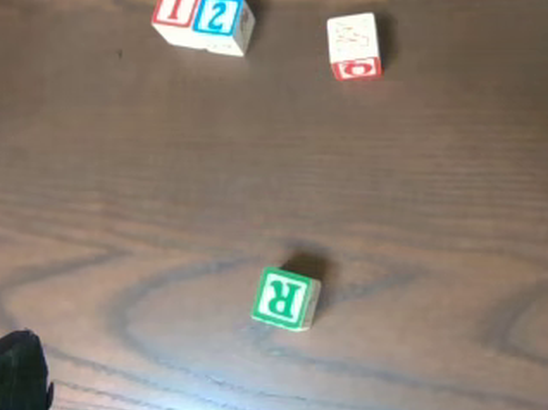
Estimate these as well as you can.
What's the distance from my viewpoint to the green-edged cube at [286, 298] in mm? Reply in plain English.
Close to 313mm.
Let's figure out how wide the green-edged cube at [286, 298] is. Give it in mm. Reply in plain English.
Somewhere near 35mm.
